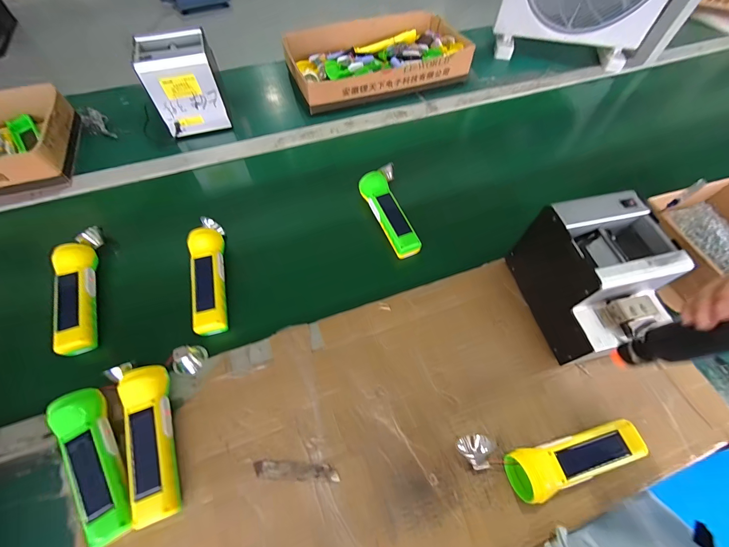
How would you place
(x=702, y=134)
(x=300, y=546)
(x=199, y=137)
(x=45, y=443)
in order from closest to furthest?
(x=300, y=546) < (x=45, y=443) < (x=199, y=137) < (x=702, y=134)

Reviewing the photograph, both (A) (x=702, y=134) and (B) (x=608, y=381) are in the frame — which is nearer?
(B) (x=608, y=381)

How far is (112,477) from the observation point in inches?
13.72

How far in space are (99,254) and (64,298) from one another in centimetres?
9.3

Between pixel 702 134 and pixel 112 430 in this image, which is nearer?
pixel 112 430

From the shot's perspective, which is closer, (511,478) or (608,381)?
(511,478)

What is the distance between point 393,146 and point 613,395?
2.743 ft

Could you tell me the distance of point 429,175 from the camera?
1.026 meters

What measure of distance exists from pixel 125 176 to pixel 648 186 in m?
1.509

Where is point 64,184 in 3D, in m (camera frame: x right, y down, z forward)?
(-0.559, -0.167, 0.596)

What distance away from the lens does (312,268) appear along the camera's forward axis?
1.038 m

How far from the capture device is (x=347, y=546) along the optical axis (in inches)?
13.77

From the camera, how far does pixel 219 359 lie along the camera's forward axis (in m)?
0.446

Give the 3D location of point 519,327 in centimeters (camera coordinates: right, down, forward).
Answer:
(23.5, 8.1, 48.4)

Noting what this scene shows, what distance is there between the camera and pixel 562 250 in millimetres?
428

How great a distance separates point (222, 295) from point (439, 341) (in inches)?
12.84

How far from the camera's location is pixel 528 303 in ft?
1.631

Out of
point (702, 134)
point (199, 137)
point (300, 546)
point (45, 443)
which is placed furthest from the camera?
point (702, 134)

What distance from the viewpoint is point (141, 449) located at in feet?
1.186

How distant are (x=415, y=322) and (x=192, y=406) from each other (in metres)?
0.321

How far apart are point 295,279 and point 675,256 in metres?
0.864

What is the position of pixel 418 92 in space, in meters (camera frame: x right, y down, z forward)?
(0.129, -0.435, 0.768)

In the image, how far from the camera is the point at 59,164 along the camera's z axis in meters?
0.583
